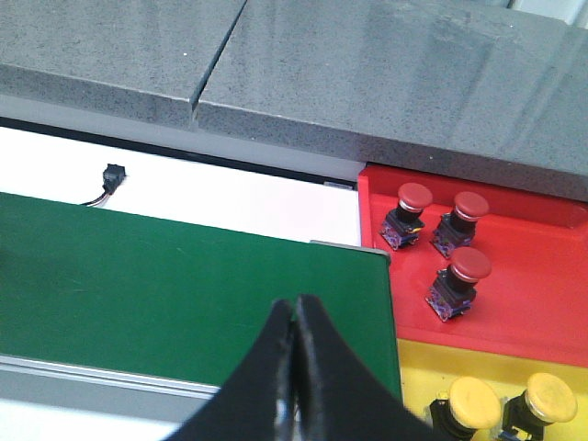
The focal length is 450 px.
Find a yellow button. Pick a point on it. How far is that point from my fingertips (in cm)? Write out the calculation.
Where the fingertips would meet: at (302, 334), depth ≈ 11.7 cm
Yellow button: at (474, 404), depth ≈ 32.8 cm
Ahead = object depth - fingertip depth = 32.8 - 11.7 = 21.1 cm
Right of the fingertips ≈ 12.9 cm
Down from the fingertips ≈ 10.8 cm
Straight-line distance = sqrt(ahead^2 + right^2 + down^2) = sqrt(21.1^2 + 12.9^2 + 10.8^2) = 27.0 cm
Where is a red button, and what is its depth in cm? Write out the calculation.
Location: (470, 264)
Edges: (451, 265), (491, 265)
Apparent size = 491 - 451 = 40 px
True size ≈ 3.6 cm
Depth = focal length * true size / apparent size = 450 * 3.6 / 40 = 40.5 cm
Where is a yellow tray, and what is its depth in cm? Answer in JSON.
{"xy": [429, 367], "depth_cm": 42.3}
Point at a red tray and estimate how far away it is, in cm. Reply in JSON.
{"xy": [527, 312], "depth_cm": 49.3}
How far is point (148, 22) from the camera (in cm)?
64.8
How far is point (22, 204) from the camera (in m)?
0.402
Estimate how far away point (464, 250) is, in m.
0.440
